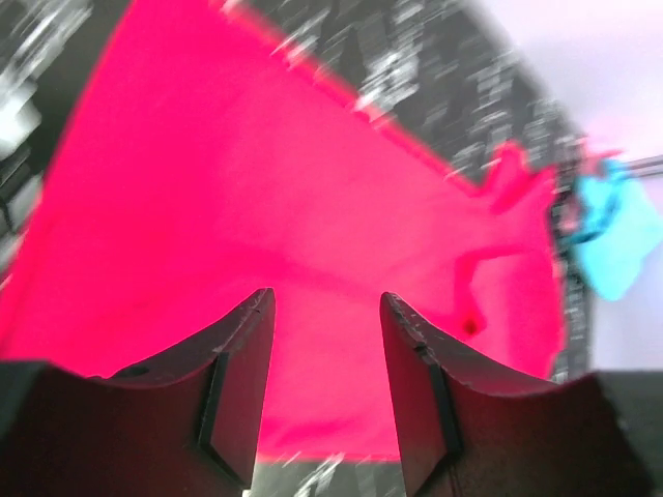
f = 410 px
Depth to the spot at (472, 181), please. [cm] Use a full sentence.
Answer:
From where the picture was taken, the spot at (472, 181) is about 52.7 cm away.
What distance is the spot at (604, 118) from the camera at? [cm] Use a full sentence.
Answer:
The photo places the spot at (604, 118) at a depth of 69.3 cm.
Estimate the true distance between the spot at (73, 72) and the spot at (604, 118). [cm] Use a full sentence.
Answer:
The distance of the spot at (73, 72) from the spot at (604, 118) is about 78.3 cm.
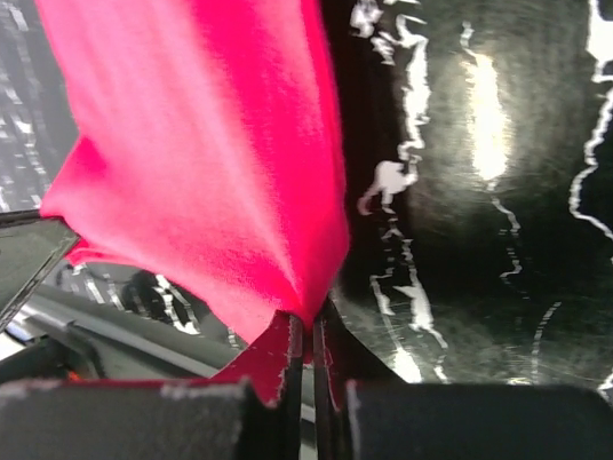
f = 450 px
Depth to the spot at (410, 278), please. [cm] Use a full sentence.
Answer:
From where the picture was taken, the spot at (410, 278) is about 13.0 cm away.
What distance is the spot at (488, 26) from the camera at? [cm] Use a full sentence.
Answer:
The photo places the spot at (488, 26) at a depth of 9.3 cm.
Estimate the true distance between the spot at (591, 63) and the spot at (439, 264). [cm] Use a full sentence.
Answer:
The distance of the spot at (591, 63) from the spot at (439, 264) is about 5.8 cm.
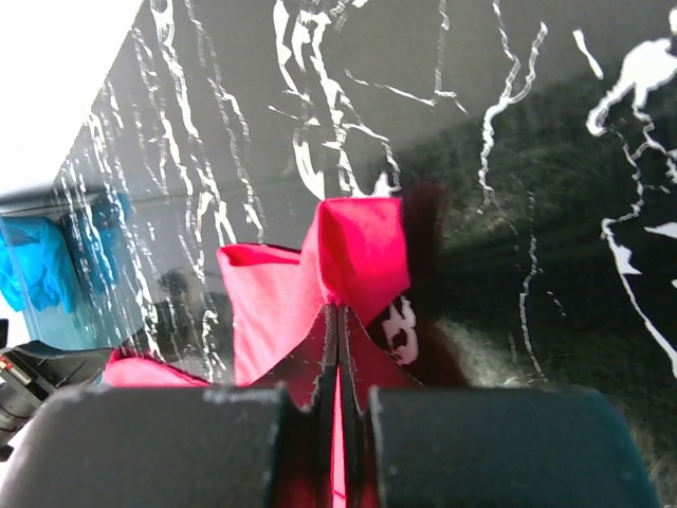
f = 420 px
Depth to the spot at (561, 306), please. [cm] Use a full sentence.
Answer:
From where the picture was taken, the spot at (561, 306) is about 10.9 cm away.
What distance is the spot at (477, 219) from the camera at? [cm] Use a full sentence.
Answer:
The photo places the spot at (477, 219) at a depth of 12.0 cm.
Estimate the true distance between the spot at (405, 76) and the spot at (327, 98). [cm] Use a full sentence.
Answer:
The distance of the spot at (405, 76) from the spot at (327, 98) is about 3.7 cm.
